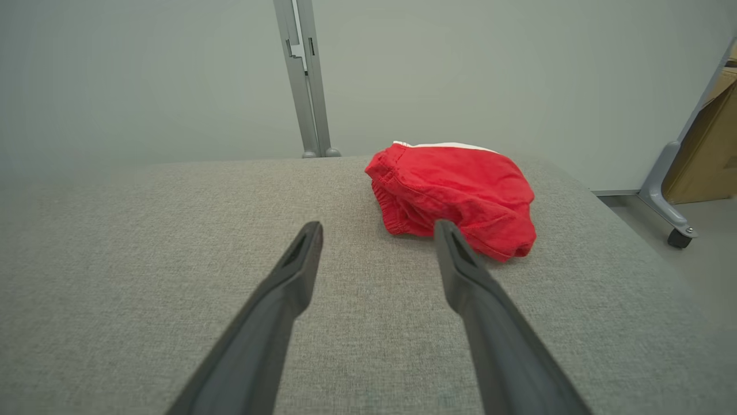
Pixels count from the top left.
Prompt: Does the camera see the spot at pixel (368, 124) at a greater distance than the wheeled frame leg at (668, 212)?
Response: No

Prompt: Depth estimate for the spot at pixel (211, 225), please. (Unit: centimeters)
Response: Around 28.2 cm

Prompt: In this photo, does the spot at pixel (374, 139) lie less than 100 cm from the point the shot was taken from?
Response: Yes

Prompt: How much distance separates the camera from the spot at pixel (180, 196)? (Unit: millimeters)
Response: Around 330 mm

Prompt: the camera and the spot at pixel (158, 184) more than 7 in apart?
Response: Yes

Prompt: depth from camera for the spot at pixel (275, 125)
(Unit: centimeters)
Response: Around 68.0 cm

